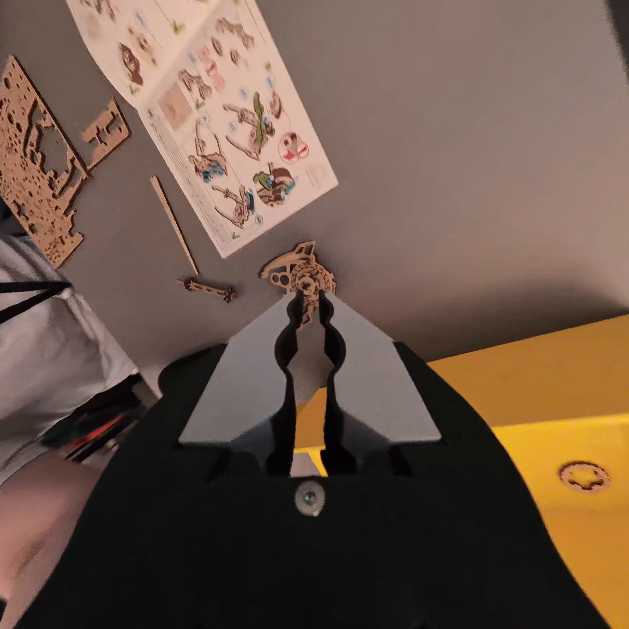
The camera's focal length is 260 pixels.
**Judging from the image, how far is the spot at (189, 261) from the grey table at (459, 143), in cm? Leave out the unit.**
26.9

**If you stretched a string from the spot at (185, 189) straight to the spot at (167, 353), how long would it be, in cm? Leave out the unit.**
23.0

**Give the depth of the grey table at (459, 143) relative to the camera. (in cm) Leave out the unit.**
17.8

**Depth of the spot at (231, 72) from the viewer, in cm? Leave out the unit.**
20.7

